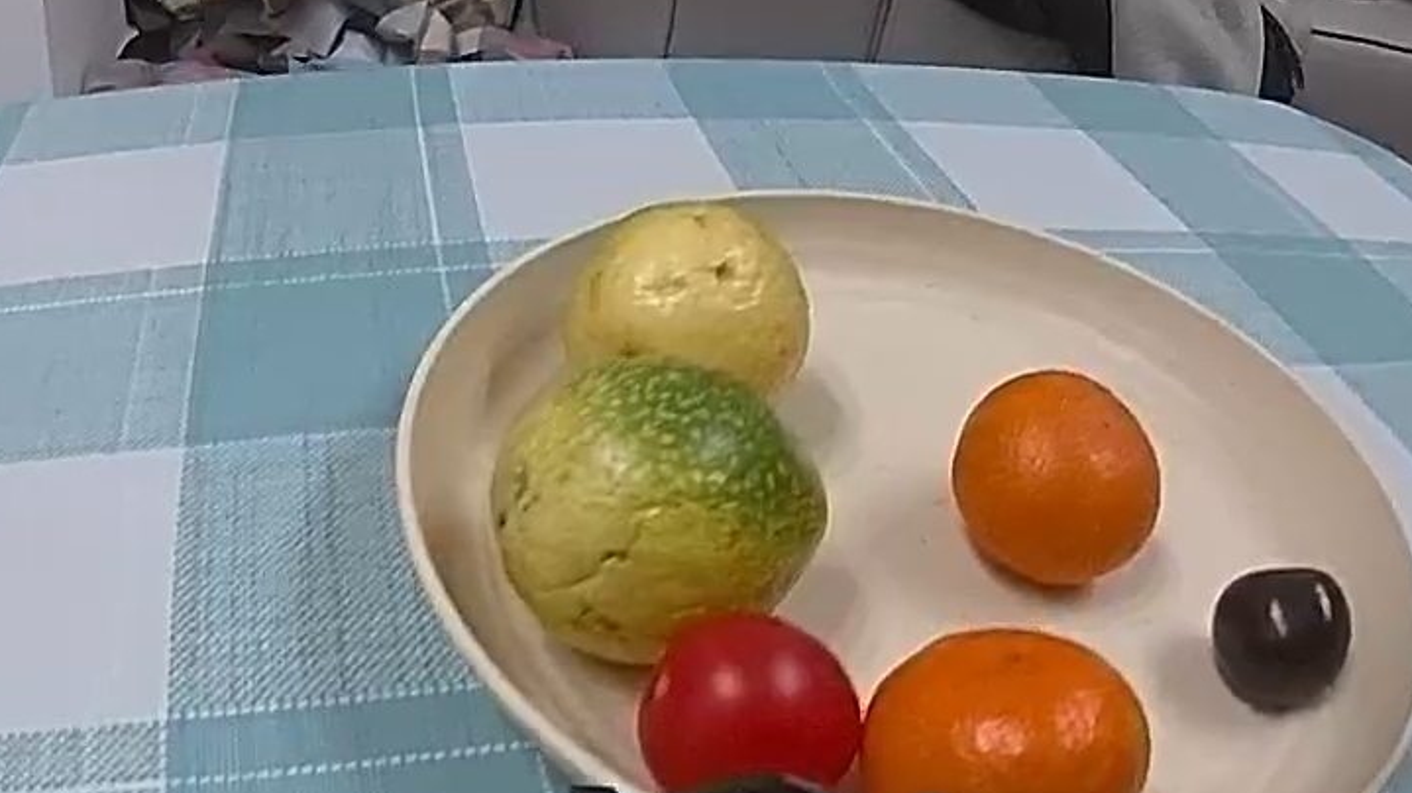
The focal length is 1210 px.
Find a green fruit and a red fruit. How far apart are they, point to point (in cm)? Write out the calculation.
Green fruit: pixel (654, 501), depth ≈ 17.0 cm
Red fruit: pixel (743, 695), depth ≈ 16.1 cm
Difference across the image ≈ 2.9 cm
Depth difference = 17.0 − 16.1 = 0.9 cm
Straight-line distance = √(difference across the image² + depth difference²) = √(2.9² + 0.9²) = 3.0 cm
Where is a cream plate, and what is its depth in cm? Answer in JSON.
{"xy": [939, 307], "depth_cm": 29.1}
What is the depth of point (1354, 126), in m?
1.155
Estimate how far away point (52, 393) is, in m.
0.235
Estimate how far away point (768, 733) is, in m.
0.160
